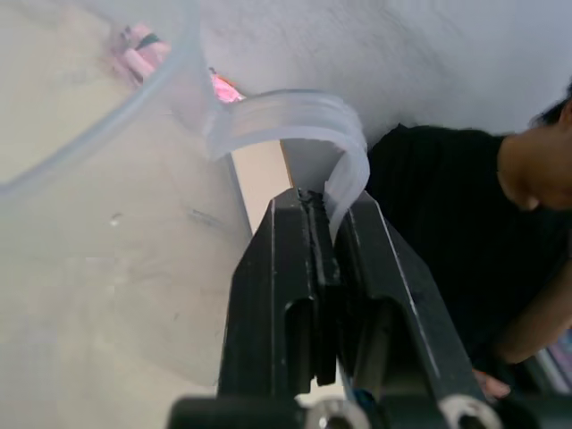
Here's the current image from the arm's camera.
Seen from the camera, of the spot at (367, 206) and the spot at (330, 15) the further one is the spot at (330, 15).
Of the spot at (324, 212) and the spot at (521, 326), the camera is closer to the spot at (324, 212).
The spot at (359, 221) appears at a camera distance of 7 cm.
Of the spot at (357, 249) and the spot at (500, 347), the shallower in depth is the spot at (357, 249).
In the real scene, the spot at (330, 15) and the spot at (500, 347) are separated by 81 cm, point to point.
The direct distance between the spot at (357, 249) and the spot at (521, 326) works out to 92 cm.
